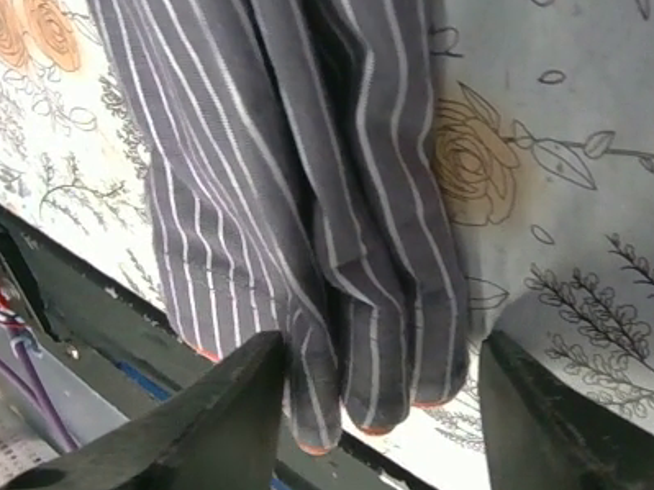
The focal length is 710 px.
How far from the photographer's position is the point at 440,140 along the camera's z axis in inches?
5.03

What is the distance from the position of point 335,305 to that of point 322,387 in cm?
1.7

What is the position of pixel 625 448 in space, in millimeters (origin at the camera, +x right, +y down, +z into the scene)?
(35, 24, 79)

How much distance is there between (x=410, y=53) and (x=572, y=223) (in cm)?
3.9

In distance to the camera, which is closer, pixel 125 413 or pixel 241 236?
pixel 241 236

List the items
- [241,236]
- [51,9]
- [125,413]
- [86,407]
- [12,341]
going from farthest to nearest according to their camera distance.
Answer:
[12,341]
[86,407]
[125,413]
[51,9]
[241,236]

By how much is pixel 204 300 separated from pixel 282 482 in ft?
0.500

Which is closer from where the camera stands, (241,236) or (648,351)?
(648,351)

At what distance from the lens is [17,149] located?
0.304m

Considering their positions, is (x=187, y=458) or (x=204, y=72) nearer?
(x=187, y=458)

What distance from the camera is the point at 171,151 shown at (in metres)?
0.151

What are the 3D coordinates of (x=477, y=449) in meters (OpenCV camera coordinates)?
(0.038, 0.052, 0.176)

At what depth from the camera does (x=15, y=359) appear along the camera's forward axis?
0.564 m

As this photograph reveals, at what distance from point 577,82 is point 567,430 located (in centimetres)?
5.0

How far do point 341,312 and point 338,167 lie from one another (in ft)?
0.108

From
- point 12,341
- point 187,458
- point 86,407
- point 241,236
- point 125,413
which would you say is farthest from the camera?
point 12,341

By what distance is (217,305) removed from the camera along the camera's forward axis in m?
0.157

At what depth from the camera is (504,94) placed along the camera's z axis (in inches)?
4.41

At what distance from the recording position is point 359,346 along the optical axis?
0.450ft

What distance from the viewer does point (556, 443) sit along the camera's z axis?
3.23 inches

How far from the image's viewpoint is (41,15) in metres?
0.218

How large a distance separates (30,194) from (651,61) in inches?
11.54

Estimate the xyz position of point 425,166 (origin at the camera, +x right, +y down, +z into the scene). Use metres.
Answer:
(0.017, -0.013, 0.121)
